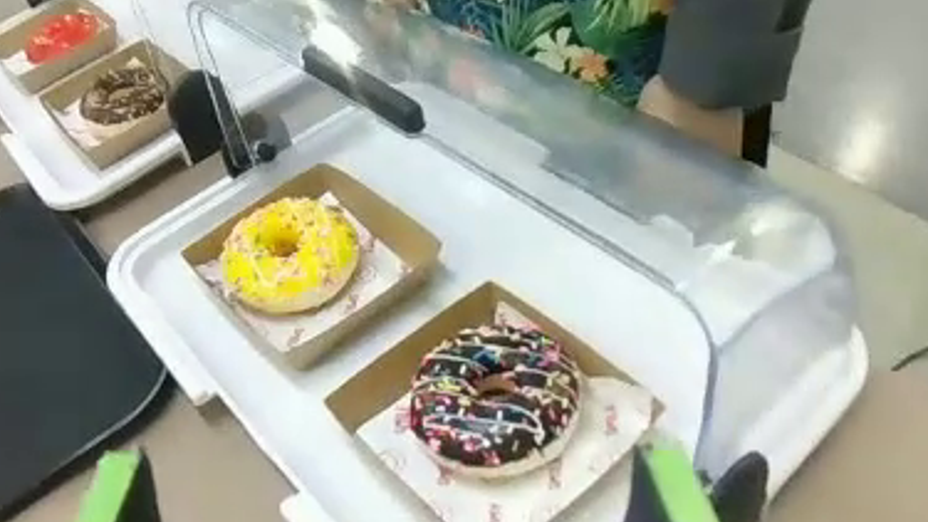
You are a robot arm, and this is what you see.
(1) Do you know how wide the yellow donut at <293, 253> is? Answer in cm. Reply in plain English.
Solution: Probably around 9.2 centimetres.
